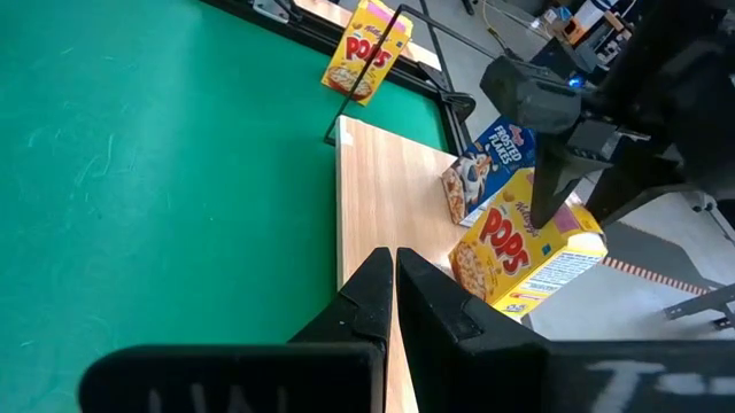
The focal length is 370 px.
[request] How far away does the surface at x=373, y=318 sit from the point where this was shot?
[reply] 0.066 meters
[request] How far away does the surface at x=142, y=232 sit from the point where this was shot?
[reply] 0.291 meters
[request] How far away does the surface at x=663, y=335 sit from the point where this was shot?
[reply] 2.103 meters
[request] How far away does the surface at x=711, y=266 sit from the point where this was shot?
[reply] 3.054 meters
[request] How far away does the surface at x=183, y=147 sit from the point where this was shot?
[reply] 0.356 meters
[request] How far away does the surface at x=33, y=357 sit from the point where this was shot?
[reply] 0.219 meters
